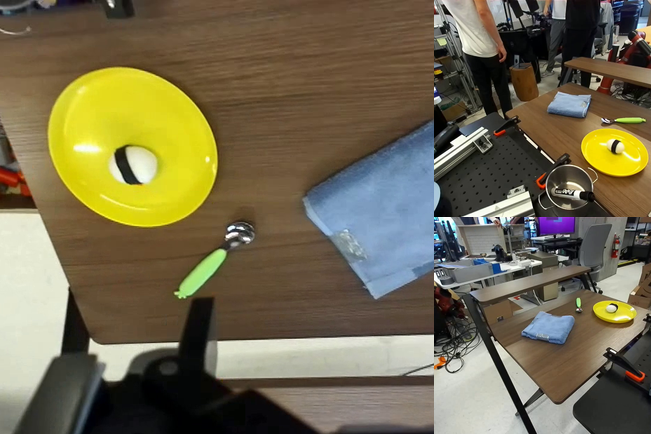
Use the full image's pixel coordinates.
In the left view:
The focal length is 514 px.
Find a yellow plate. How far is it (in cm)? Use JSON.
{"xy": [135, 202], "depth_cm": 62.7}
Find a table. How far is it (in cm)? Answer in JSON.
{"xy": [275, 63], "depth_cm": 52.2}
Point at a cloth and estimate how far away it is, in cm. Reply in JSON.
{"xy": [409, 202], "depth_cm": 57.2}
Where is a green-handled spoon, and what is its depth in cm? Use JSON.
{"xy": [203, 272], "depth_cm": 67.6}
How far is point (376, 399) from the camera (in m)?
0.78
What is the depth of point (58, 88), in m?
0.56
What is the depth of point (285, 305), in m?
0.71
